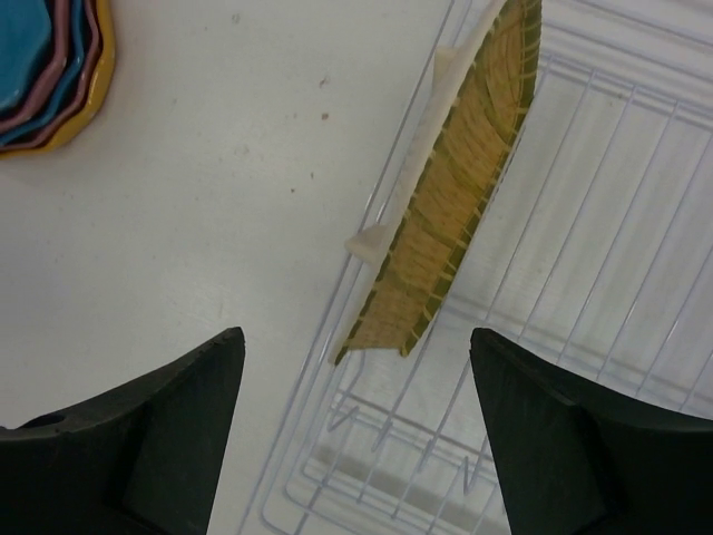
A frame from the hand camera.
Holding the blue plate at x=26, y=25 in place, would the gripper need a rightward shift to come in line with it? Write 1 for yes and 0 for no.
=> 0
For the rack at x=587, y=266 to reach the blue plate at x=26, y=25, which vertical direction in the image does it need to move?
=> up
With the gripper not moving, is it right or left that the rack at x=587, y=266 must go in the image to align with it?
=> left
So if the arm pushes the gripper 3 inches forward, do the fingertips end up past the rack at x=587, y=266 or not? Write 1 for yes and 0 for no.
=> 0
